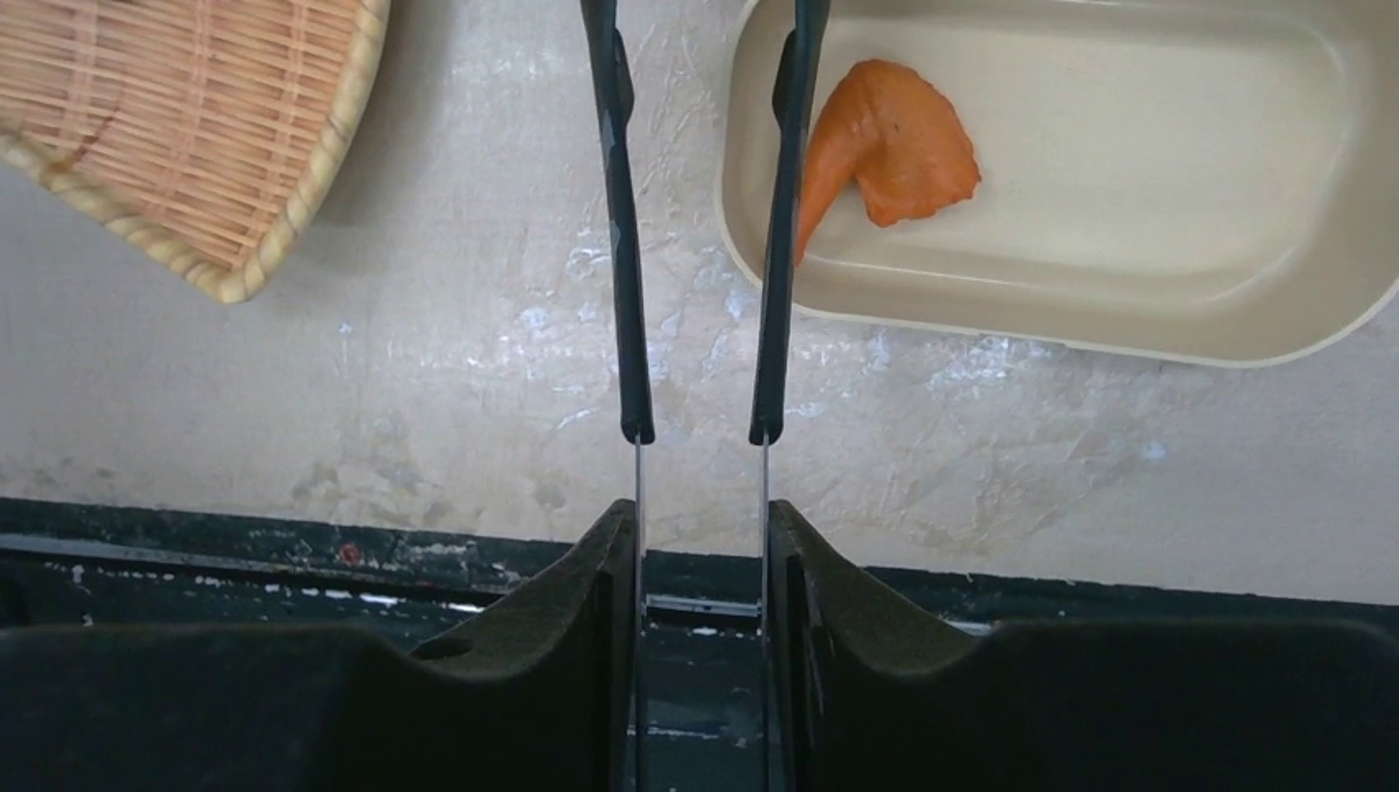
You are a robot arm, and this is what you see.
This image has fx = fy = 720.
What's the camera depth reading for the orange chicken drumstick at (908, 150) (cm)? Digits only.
22

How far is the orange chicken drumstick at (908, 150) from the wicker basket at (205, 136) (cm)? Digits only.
24

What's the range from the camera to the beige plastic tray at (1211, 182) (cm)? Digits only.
22

